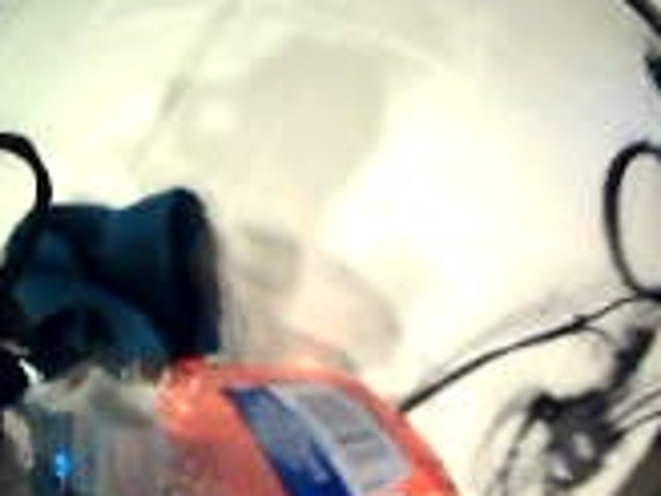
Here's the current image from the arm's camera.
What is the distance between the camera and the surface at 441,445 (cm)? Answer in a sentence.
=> From the look of it, the surface at 441,445 is 21.6 cm from the camera.
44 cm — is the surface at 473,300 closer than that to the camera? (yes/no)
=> yes
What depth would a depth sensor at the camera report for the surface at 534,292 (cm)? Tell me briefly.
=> The depth of the surface at 534,292 is 20.4 cm.
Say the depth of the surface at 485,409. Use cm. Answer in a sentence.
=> Along the camera's viewing axis, the surface at 485,409 is 21.6 cm out.
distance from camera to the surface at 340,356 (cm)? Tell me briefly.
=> The surface at 340,356 sits 21.9 cm from the camera.
